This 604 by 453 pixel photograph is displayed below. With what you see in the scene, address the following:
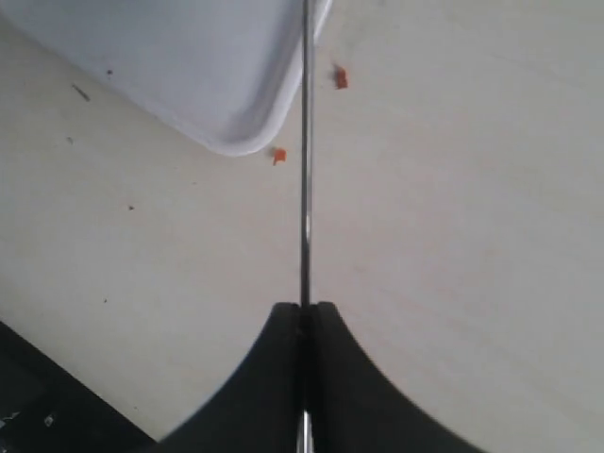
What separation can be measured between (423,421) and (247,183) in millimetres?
177

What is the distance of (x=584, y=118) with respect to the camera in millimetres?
166

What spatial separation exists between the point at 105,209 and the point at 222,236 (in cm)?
8.4

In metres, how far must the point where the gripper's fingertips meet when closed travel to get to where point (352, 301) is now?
0.11

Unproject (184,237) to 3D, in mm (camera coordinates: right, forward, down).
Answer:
(-65, 263, 17)

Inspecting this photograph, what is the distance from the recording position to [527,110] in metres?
0.17

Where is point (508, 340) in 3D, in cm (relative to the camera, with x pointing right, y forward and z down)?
(8.9, 20.1, 5.7)

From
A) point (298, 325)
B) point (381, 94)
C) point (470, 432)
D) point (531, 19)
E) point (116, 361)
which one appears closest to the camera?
point (298, 325)

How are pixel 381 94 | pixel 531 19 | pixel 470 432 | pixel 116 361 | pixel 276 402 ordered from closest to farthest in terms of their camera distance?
pixel 276 402
pixel 531 19
pixel 381 94
pixel 470 432
pixel 116 361

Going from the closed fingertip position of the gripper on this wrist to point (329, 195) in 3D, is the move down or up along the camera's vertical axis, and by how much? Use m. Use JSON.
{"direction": "up", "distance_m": 0.039}

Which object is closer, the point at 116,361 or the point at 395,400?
the point at 395,400

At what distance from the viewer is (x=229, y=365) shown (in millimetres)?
276

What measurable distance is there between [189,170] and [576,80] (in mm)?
178

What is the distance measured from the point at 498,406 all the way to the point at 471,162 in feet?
0.37

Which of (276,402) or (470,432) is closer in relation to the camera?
(276,402)

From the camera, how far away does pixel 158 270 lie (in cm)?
27.9

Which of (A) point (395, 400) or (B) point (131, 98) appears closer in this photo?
(A) point (395, 400)

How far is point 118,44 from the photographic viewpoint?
0.784 ft

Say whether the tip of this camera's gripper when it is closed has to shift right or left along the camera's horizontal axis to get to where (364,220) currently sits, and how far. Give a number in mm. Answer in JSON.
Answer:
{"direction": "right", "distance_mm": 28}

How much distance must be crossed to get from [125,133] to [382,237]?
15.2 centimetres

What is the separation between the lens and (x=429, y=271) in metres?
0.21

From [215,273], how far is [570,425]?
183mm

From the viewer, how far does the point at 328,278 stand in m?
0.23

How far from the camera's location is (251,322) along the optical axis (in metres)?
0.26

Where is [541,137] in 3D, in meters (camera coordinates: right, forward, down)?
(0.089, 0.173, -0.026)

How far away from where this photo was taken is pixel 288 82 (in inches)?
7.83

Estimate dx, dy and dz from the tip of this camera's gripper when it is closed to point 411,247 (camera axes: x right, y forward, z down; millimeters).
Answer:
(48, 87, -16)
